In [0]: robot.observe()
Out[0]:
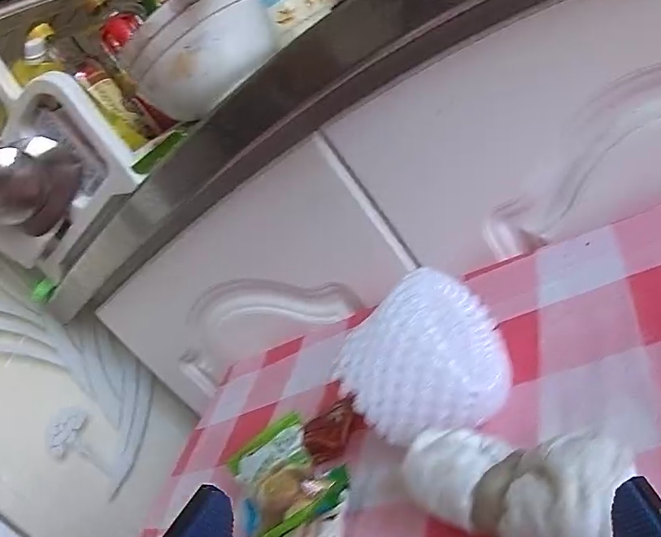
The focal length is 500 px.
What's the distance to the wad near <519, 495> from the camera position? 15 cm
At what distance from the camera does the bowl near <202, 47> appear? 34 cm
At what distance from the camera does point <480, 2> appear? 23 cm
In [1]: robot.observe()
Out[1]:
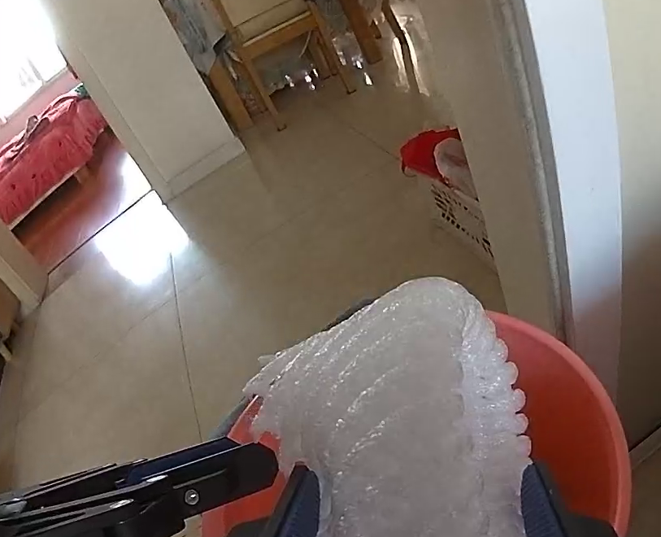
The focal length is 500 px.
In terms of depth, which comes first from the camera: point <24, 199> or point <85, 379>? point <85, 379>
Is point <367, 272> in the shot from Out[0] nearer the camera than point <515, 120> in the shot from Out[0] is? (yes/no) no
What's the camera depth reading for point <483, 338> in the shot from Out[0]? 22 cm
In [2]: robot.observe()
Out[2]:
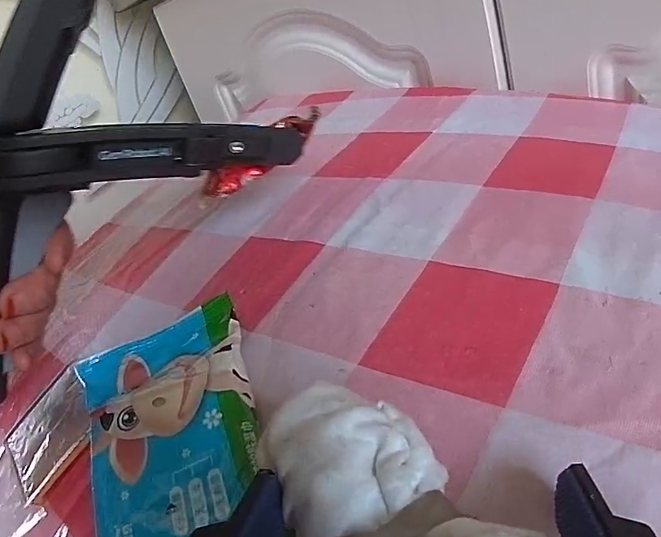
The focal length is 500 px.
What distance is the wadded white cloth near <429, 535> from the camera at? 8 cm
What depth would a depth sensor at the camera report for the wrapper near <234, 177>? 24 cm
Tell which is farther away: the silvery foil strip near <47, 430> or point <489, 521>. the silvery foil strip near <47, 430>
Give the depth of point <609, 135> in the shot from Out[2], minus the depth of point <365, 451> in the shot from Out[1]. 11 cm
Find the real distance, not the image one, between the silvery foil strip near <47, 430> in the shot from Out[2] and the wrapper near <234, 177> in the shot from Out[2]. 15 cm
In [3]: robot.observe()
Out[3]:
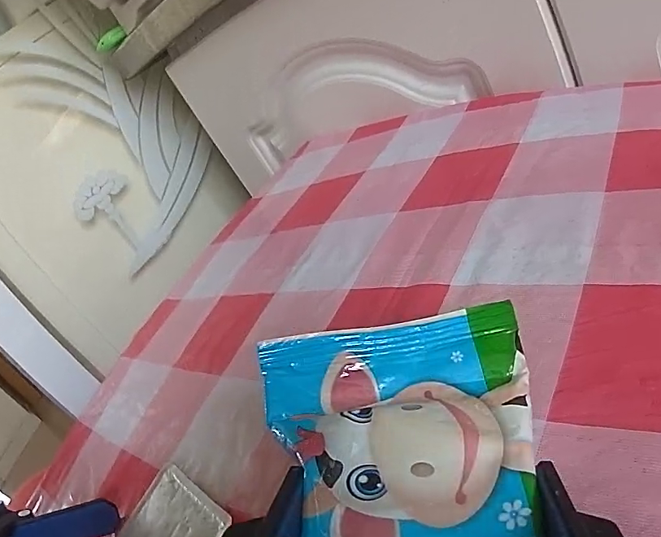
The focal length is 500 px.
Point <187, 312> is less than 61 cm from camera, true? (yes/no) yes
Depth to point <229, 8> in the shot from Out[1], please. 175 cm
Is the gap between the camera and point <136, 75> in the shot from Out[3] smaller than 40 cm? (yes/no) no
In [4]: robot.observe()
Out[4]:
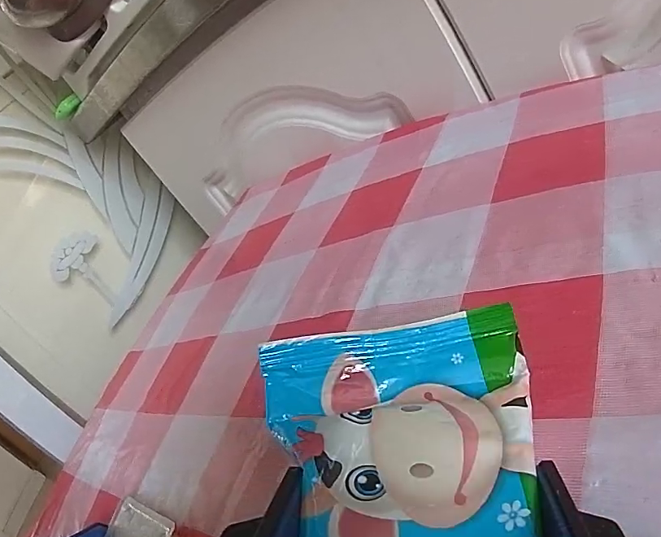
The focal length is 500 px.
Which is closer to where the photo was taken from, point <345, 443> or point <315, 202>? point <345, 443>
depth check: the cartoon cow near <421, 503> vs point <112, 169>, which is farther point <112, 169>
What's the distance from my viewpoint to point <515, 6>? 26 cm
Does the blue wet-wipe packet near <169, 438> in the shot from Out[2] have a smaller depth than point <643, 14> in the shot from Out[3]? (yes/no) yes
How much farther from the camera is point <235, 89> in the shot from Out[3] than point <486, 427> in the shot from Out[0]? 25 cm
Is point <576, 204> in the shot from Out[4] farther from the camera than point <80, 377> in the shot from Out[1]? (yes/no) no
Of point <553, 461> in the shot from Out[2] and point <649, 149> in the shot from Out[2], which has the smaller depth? point <553, 461> in the shot from Out[2]
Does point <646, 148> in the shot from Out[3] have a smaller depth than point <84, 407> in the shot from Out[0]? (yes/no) yes
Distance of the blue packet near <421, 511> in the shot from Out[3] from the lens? 10 cm
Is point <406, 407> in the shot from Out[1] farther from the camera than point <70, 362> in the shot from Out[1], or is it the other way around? point <70, 362> in the shot from Out[1]
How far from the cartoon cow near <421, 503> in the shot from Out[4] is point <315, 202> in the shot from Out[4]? 28 cm
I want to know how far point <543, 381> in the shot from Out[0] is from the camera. 22 cm
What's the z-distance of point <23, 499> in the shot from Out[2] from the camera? 18 cm
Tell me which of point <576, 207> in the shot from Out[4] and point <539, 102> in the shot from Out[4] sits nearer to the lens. point <576, 207> in the shot from Out[4]
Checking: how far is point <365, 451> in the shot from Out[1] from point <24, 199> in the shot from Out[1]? 380 cm
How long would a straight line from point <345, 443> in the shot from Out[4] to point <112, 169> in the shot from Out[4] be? 60 cm
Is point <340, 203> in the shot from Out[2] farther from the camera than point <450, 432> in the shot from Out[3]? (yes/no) yes
